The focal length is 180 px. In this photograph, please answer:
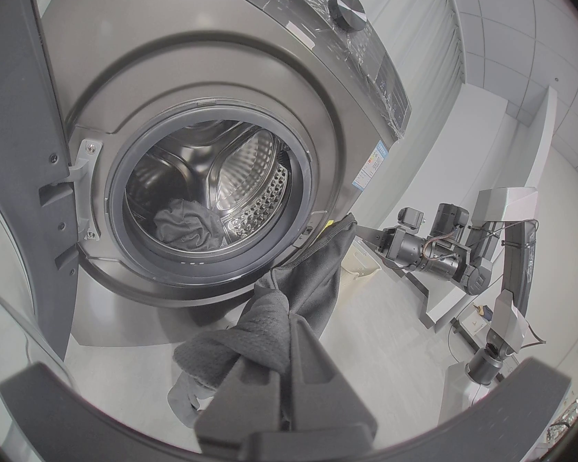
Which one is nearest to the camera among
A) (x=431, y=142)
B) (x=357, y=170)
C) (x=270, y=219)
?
(x=357, y=170)

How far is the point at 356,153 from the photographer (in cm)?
31.2

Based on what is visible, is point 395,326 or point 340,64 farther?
point 395,326

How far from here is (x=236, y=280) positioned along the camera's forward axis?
0.379 meters

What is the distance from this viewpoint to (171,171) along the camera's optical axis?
1.323 feet

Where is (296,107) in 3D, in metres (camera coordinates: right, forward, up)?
(0.011, 0.205, 0.161)

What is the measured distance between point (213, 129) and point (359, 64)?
36.9cm

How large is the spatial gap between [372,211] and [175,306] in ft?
6.778

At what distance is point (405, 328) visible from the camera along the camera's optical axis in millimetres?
1216

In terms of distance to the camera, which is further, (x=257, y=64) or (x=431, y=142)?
(x=431, y=142)

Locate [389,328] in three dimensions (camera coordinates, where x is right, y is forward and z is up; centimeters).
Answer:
(71.5, 109.8, -69.9)

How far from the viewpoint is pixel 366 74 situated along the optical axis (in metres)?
0.196

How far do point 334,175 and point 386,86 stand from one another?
0.191 metres

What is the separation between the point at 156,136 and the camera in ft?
0.460

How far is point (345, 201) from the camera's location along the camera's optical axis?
39.8 centimetres

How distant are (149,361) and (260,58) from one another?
0.680 meters

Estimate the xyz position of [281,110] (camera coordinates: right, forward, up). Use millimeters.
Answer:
(-8, 199, 152)

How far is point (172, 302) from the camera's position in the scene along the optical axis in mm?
307

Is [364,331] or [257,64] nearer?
[257,64]

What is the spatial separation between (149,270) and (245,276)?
19.5 centimetres

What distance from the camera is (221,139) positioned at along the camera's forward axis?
0.427 metres

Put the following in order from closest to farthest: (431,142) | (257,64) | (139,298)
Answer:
(257,64), (139,298), (431,142)

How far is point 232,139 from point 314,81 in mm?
329
